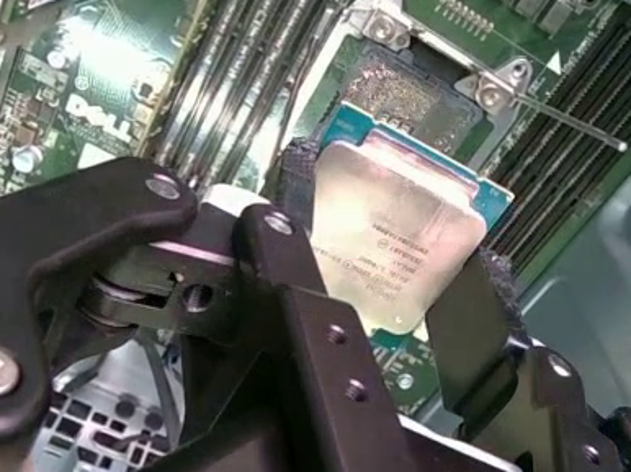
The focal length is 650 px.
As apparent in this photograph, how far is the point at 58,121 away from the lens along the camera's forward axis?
0.26 m

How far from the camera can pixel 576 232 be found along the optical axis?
0.27 metres

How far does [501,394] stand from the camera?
121mm

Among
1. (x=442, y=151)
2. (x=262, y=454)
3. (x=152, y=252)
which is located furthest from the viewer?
(x=442, y=151)

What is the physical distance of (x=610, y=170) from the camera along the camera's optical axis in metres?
0.25

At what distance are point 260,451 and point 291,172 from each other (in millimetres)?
71

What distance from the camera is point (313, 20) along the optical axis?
235mm

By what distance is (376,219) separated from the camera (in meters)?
0.14

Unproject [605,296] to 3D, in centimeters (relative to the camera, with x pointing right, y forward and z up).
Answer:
(10.8, 23.6, -2.2)

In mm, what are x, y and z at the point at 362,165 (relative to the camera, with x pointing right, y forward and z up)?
(10, 140, 15)

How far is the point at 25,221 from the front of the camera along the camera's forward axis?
0.276ft

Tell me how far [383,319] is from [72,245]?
9.0 cm

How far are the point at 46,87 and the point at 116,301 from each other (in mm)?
184

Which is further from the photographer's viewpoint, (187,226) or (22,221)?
(187,226)

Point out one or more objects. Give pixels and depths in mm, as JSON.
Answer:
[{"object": "cpu", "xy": [398, 227], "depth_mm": 146}]

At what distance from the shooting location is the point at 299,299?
0.09m

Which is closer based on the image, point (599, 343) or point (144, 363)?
point (599, 343)

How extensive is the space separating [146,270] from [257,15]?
15.7cm
